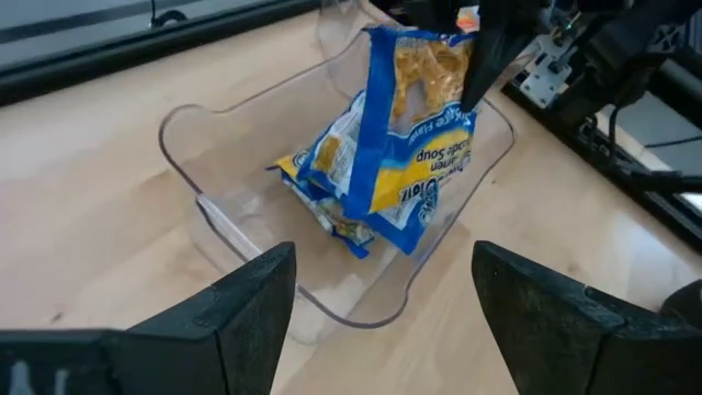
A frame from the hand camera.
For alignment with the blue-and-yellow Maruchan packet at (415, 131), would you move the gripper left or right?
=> right
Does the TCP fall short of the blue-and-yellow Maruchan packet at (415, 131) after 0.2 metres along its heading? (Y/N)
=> N
